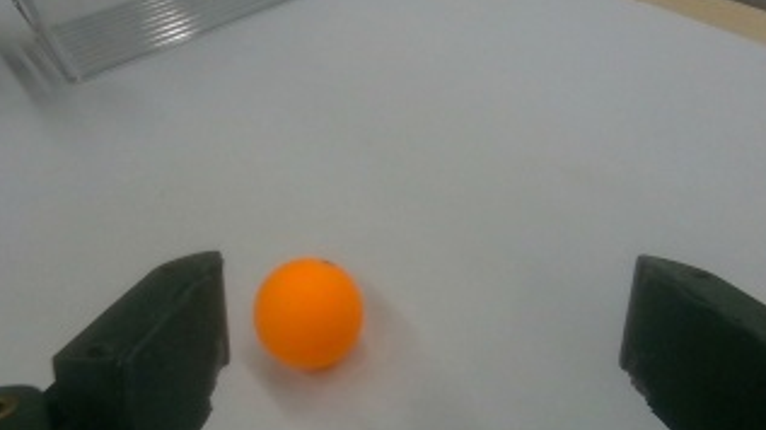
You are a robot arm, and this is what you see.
<question>What's the grasp width for the orange ball, in millimetres? Roughly is fine.</question>
<answer>39</answer>
